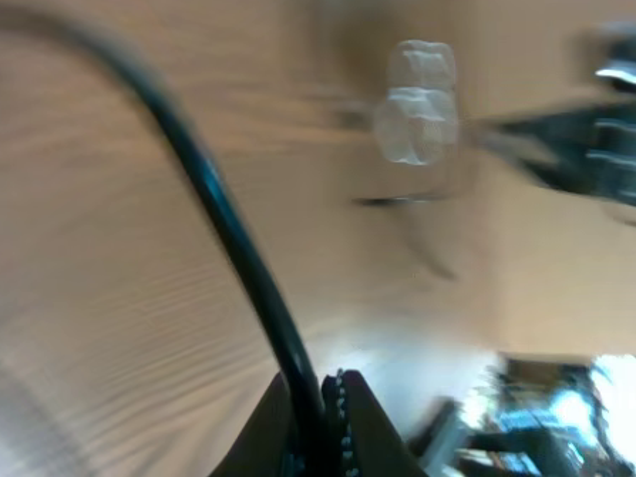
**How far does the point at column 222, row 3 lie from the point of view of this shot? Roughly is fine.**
Roughly 38 centimeters from the viewpoint.

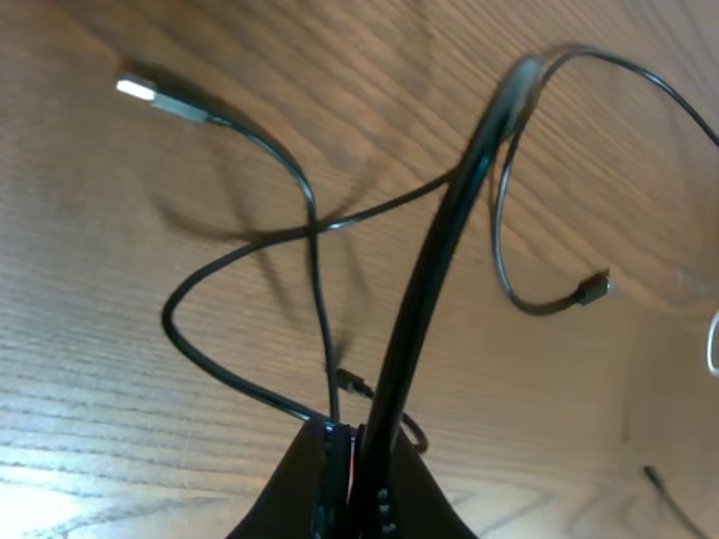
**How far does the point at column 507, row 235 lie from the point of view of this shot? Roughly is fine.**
Roughly 34 centimeters from the viewpoint.

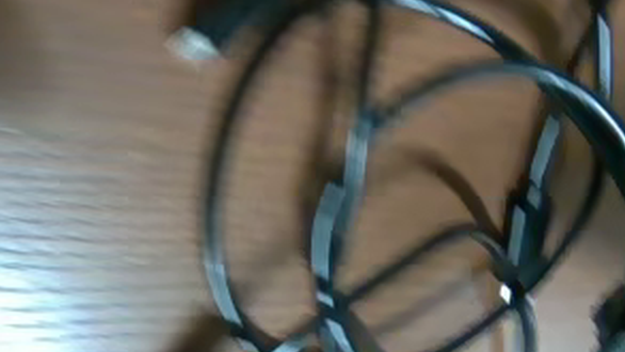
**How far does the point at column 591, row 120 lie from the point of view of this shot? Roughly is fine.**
Roughly 20 centimeters from the viewpoint.

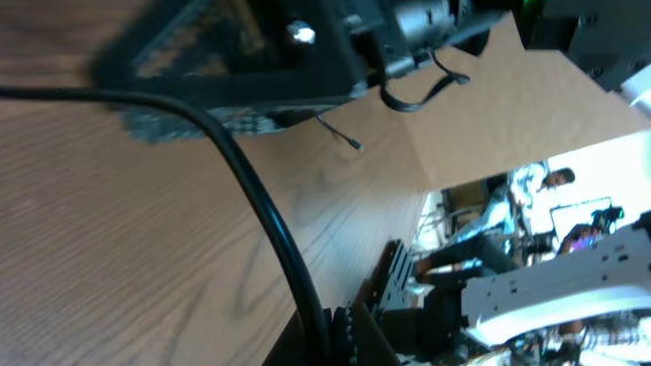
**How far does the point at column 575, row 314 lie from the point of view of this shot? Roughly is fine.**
Roughly 35 centimeters from the viewpoint.

